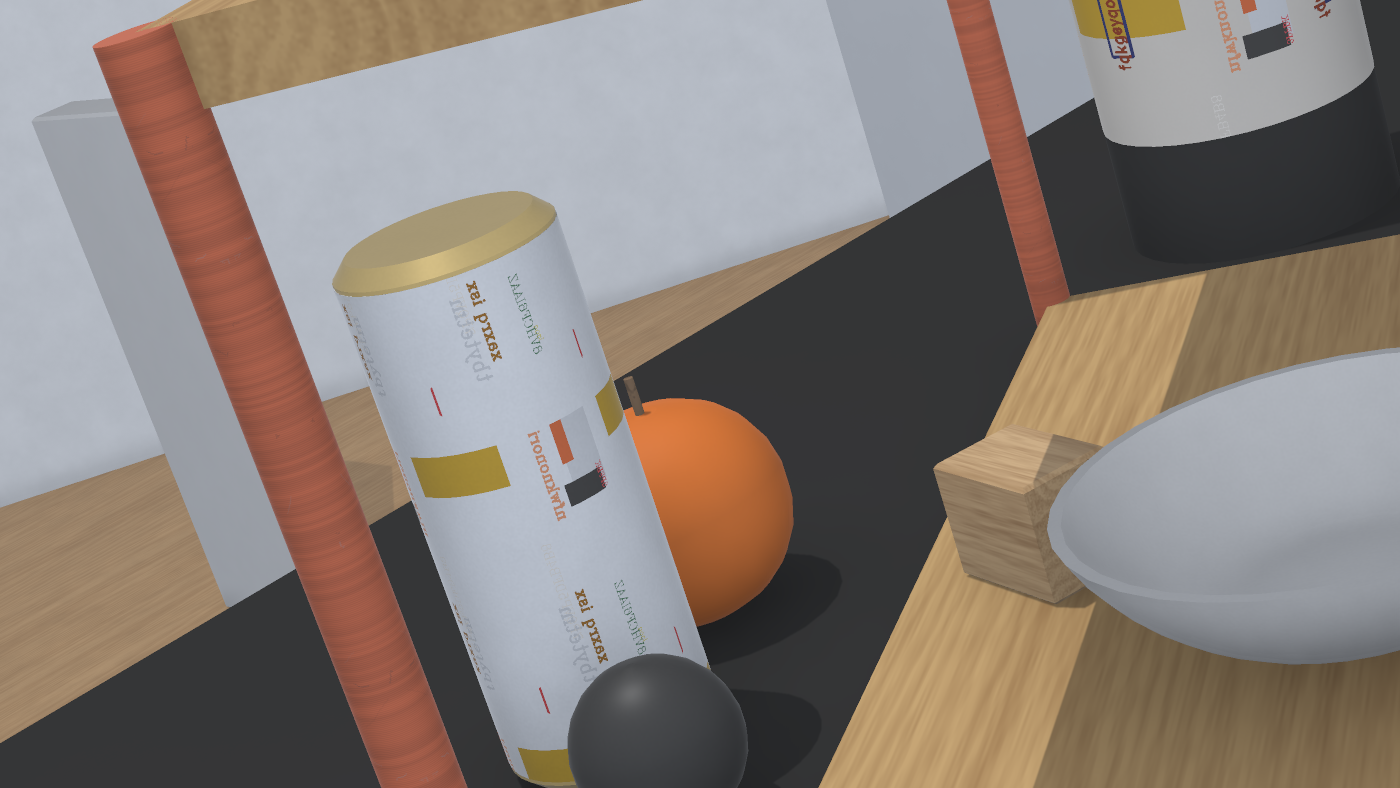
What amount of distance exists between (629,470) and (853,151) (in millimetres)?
3530

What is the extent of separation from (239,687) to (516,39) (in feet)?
10.869

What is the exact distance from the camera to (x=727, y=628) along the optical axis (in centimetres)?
66.2

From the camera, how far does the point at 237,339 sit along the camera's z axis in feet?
1.182

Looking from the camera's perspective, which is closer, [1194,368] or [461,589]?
[461,589]

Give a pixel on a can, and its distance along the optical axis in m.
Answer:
[515, 460], 0.568 m

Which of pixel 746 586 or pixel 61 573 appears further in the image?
pixel 61 573

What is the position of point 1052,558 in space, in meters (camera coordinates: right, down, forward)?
(0.080, 0.037, 0.583)

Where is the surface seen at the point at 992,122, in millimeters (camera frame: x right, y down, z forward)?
(87, -81, 762)

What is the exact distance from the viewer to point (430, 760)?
383 mm

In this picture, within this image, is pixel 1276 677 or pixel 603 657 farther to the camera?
pixel 603 657

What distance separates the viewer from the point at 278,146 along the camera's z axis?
3.985 metres

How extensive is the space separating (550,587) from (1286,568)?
0.534 ft

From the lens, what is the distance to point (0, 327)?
4023mm

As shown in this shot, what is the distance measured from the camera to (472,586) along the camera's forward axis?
0.583m

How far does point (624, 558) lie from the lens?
22.98 inches

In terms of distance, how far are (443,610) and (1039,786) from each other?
0.263 metres

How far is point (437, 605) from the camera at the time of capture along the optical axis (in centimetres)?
73.9
